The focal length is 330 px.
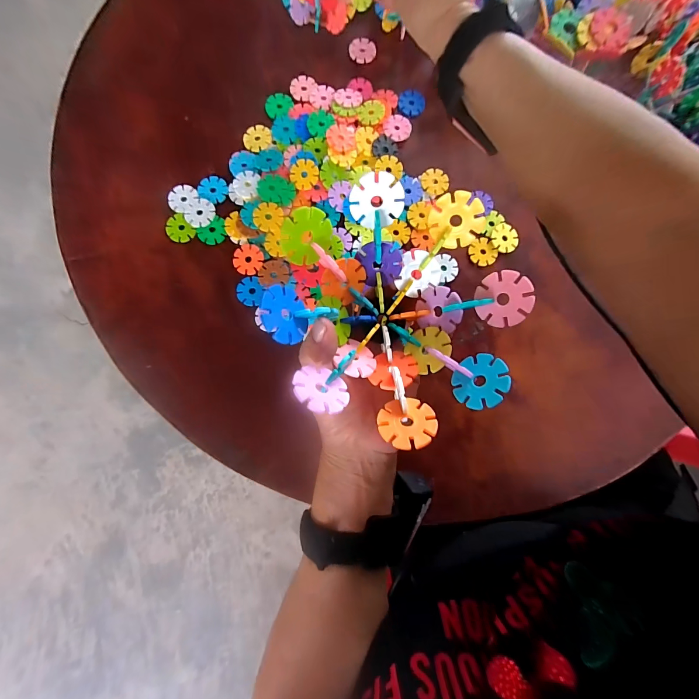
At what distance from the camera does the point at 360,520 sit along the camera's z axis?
0.755 ft

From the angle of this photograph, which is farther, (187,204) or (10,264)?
(10,264)

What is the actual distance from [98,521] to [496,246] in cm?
101.7

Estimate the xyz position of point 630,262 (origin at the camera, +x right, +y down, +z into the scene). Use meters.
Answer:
(0.156, -0.048, 0.186)

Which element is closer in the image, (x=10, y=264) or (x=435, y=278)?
(x=435, y=278)

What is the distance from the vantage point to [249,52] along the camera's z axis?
1.283ft

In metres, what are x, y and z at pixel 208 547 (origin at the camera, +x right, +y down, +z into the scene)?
(-0.339, 0.477, 0.802)

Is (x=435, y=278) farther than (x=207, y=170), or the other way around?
(x=207, y=170)

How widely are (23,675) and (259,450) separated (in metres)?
0.957

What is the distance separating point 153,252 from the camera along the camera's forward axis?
34.8 cm

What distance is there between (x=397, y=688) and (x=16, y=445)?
3.447ft

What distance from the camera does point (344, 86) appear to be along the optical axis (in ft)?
1.264

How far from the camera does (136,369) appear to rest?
33.1cm

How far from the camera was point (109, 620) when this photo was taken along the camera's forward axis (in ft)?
2.496

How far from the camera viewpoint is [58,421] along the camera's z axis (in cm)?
81.8

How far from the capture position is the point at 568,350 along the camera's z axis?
1.177ft

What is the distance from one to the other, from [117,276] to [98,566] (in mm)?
806

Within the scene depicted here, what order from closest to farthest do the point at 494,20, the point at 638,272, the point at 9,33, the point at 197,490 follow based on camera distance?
the point at 638,272
the point at 494,20
the point at 197,490
the point at 9,33

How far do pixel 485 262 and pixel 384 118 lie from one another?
7.87 inches

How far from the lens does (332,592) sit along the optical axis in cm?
22.7

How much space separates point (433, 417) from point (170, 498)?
0.853 metres

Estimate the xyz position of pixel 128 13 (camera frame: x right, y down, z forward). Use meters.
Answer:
(-0.253, -0.385, 0.382)

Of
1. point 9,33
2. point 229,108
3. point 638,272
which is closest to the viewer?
point 638,272
